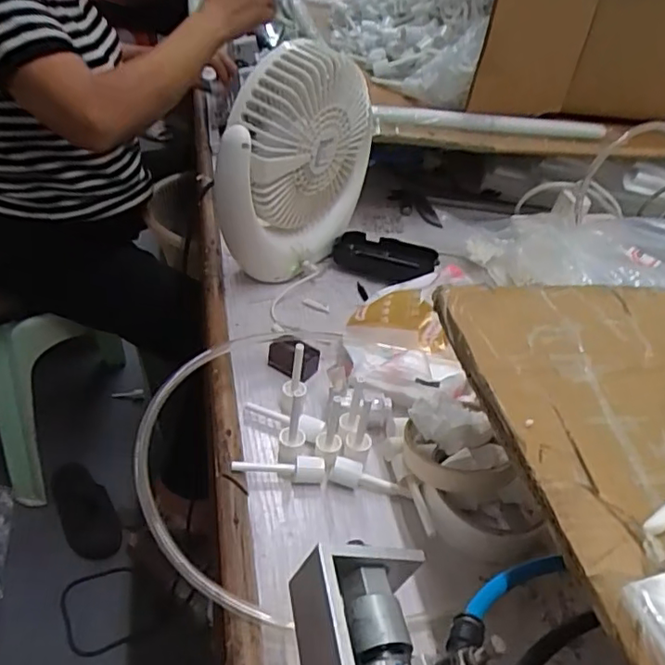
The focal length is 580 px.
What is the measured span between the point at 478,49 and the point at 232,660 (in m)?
0.634

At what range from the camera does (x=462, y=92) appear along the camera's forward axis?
2.208ft

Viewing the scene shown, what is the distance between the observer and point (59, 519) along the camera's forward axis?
1120 mm

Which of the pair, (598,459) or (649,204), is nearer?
(598,459)

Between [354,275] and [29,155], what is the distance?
19.71 inches

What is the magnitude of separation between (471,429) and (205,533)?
801 mm

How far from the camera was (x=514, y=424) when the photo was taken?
0.930 ft

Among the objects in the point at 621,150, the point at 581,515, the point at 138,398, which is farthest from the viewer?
the point at 138,398

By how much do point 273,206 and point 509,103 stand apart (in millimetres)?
361

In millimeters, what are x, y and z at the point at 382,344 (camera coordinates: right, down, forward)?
(44, 11, 510)

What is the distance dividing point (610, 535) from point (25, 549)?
3.774 feet

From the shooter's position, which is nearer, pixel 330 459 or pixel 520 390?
pixel 520 390

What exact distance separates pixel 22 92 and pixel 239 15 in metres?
0.295

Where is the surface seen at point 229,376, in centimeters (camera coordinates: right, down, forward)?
(-8.3, 3.5, 47.0)

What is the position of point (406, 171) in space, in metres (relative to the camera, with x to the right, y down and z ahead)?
(0.107, -0.232, 0.839)

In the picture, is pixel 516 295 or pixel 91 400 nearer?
pixel 516 295

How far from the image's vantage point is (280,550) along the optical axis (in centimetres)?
36.7

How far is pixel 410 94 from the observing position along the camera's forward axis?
72.2 centimetres

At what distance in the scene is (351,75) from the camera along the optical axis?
0.551 meters

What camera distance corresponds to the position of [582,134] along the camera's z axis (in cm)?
71.4

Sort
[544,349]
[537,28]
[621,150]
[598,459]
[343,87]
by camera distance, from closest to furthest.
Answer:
[598,459], [544,349], [343,87], [537,28], [621,150]

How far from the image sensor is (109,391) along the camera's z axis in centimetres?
145.2

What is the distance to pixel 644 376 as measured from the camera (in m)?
0.326
